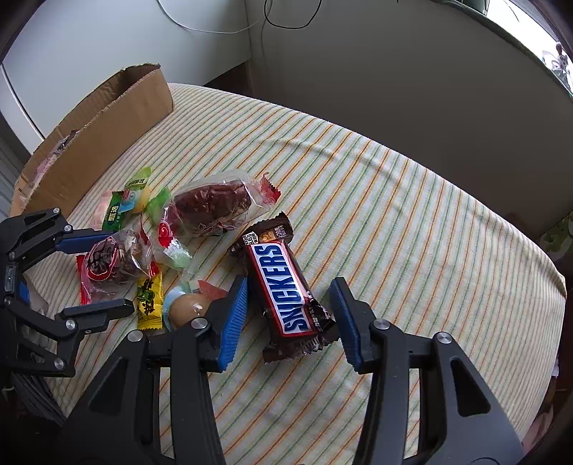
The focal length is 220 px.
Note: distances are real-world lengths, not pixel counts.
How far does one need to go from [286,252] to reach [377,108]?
1.745 feet

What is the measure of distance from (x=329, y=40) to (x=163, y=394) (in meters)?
0.653

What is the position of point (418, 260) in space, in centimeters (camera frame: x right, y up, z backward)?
(8.6, -2.2, -12.7)

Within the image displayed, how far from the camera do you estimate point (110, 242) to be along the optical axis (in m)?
0.110

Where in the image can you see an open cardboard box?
[108,118]

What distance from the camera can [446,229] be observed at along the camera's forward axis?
0.135m

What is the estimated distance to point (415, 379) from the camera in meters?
0.093

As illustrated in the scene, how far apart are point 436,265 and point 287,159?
13.5 centimetres

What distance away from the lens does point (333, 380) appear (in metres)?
0.100

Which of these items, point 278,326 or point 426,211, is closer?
point 278,326

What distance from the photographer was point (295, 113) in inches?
7.67

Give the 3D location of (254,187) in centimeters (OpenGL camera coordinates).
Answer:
(-1.9, 2.1, -11.8)

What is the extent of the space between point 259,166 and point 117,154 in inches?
6.72

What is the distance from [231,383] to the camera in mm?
100

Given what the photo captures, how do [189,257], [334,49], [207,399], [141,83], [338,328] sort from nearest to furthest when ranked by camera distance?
[207,399] < [338,328] < [189,257] < [141,83] < [334,49]

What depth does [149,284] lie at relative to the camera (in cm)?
11.9

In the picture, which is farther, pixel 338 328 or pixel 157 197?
pixel 157 197

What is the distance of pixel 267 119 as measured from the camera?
19.2 centimetres
